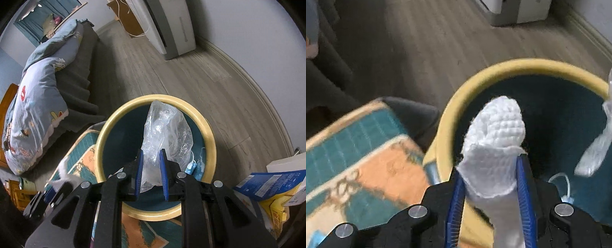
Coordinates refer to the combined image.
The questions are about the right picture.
Compute the depth of the patterned rug at (333, 159) in camera coordinates.
263 millimetres
Compare the depth of the spot at pixel (331, 188) and the spot at pixel (537, 124). Which is farther?
the spot at pixel (537, 124)
Along the viewing direction, how far away is the spot at pixel (307, 236)?
215 millimetres
camera distance: the spot at pixel (600, 126) less than the white paper towel at (497, 143)?
no
The spot at pixel (484, 172) closer than 60 millimetres to the lens?
no
